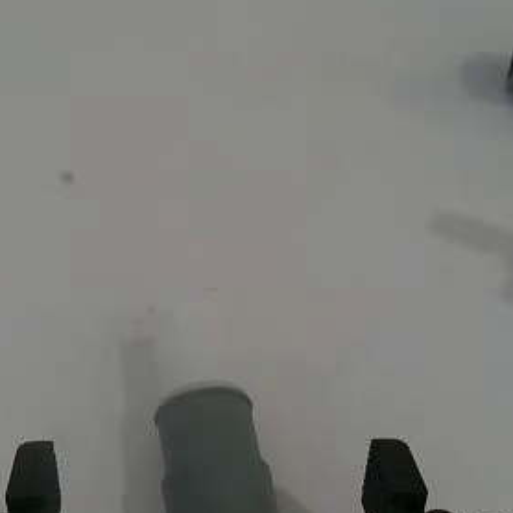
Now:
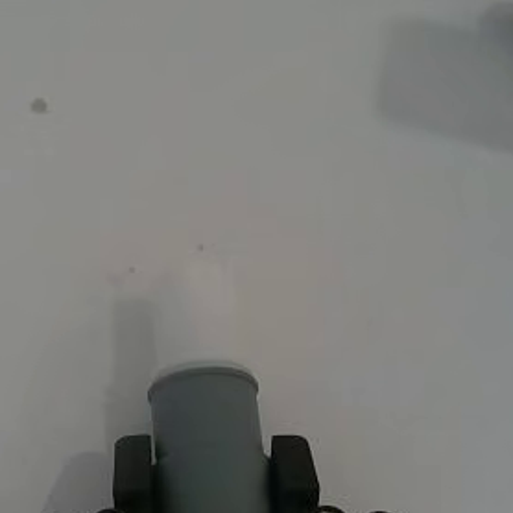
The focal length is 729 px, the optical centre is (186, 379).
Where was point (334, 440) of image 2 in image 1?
[339, 453]
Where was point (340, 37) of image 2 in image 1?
[331, 97]
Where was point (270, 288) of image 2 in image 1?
[274, 322]
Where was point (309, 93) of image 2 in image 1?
[304, 148]
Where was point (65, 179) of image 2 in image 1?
[88, 240]
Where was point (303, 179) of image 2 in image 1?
[301, 224]
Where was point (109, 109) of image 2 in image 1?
[125, 177]
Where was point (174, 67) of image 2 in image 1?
[181, 136]
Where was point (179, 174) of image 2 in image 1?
[189, 228]
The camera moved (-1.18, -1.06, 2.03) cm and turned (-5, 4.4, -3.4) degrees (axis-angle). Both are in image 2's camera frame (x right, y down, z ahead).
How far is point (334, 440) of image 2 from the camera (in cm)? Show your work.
In image 1: (339, 453)
Lens distortion: small
Without the rotation = (339, 453) rotated by (5, -4.4, 3.4) degrees = (278, 396)
Shift in x = 278 - 334 = -56 px
Pixels from centre = 278 - 186 = 92 px
Depth = (focal length × move right - pixels from centre × move ahead) / shift = (729 × (-1.18) - 92 × 2.03) / (-56) = (-860.22 - 186.76) / (-56) = -1046.98 / (-56) = 18.7 cm
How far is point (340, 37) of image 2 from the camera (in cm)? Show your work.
In image 1: (331, 97)
Lens distortion: small
Without the rotation = (331, 97) rotated by (5, -4.4, 3.4) degrees = (297, 33)
Shift in x = 297 - 340 = -43 px
Pixels from centre = 297 - 186 = 111 px
Depth = (focal length × move right - pixels from centre × move ahead) / shift = (729 × (-1.18) - 111 × 2.03) / (-43) = (-860.22 - 225.33) / (-43) = -1085.55 / (-43) = 25.2 cm
